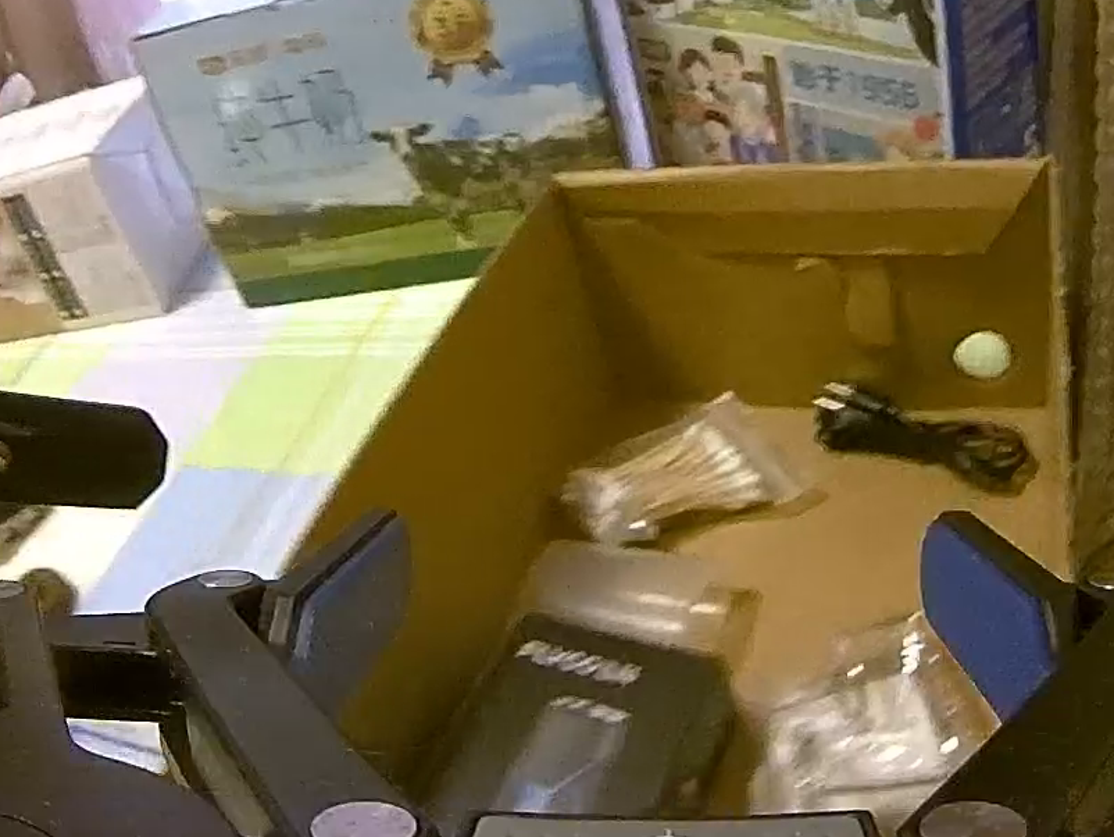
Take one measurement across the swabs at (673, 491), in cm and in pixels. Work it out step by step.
Actual size ≈ 9.0 cm
Opposite edges: (583, 536), (769, 445)
Apparent size = √((769 - 583)² + (536 - 445)²) = 207 px
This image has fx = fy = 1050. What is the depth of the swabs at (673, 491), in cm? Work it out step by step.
Depth = focal length × actual size / apparent size = 1050 × 9.0 / 207 = 45.7 cm
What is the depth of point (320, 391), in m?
0.571
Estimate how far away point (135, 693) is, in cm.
7.9
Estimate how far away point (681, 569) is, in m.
0.399
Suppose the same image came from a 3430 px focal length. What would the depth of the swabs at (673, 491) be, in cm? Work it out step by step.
Depth = focal length × actual size / apparent size = 3430 × 9.0 / 207 = 149.1 cm
